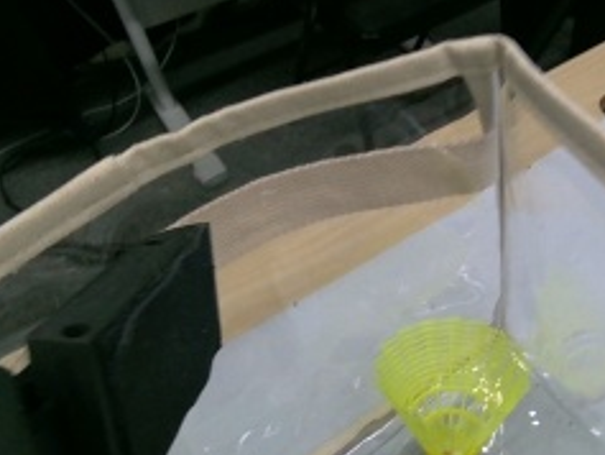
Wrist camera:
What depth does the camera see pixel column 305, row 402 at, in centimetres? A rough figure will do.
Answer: 31
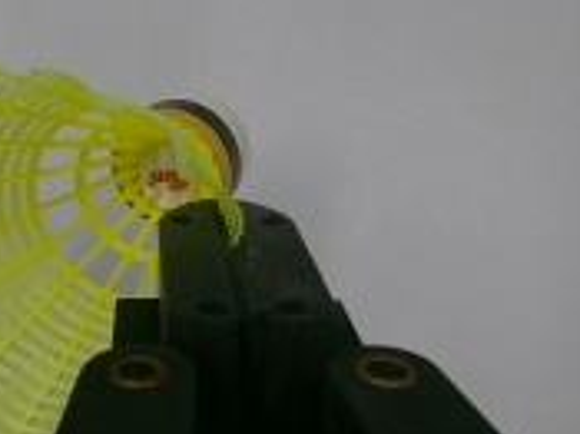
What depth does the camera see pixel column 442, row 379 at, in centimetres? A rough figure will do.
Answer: 8
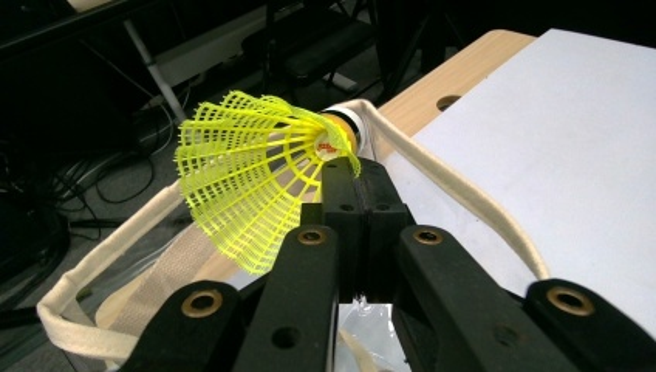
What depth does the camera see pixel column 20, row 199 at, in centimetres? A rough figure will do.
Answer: 128
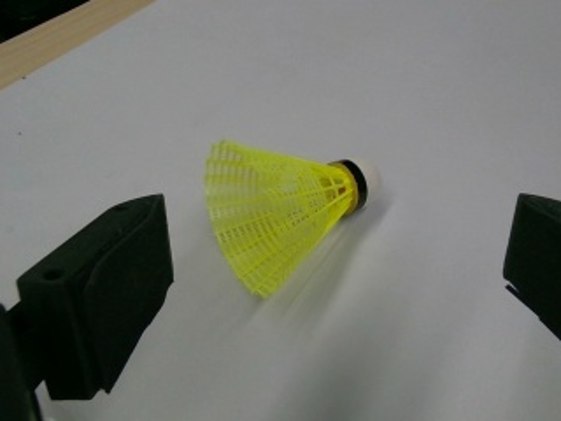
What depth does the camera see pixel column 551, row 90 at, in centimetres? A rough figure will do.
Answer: 24
